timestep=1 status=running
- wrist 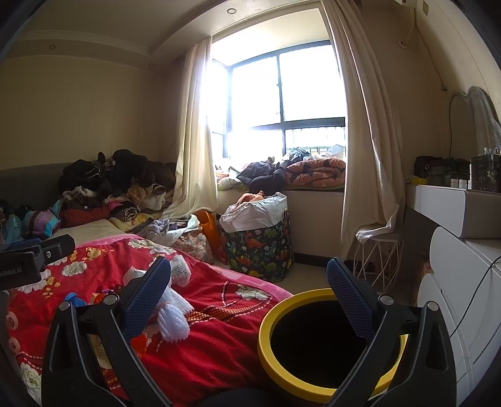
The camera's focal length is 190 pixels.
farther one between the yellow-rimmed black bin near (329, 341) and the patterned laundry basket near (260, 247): the patterned laundry basket
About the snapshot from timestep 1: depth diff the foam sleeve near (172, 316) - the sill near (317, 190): -1.24 m
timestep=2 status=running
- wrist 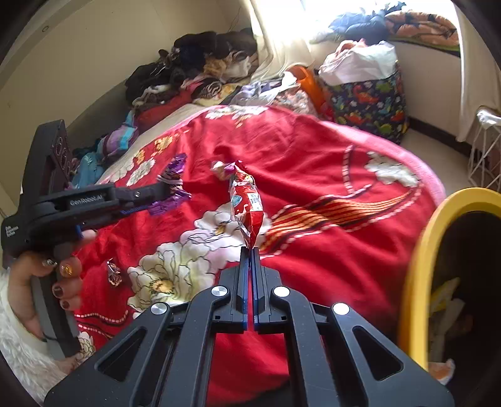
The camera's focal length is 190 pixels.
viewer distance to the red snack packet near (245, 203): 0.13 m
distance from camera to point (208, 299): 0.07 m
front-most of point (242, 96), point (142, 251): point (142, 251)
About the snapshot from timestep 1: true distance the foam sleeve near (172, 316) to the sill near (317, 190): 1.44 m
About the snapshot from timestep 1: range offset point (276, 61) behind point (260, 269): 0.85 m
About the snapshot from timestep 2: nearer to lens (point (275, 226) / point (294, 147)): point (275, 226)
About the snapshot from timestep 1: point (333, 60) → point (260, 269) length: 2.59 m
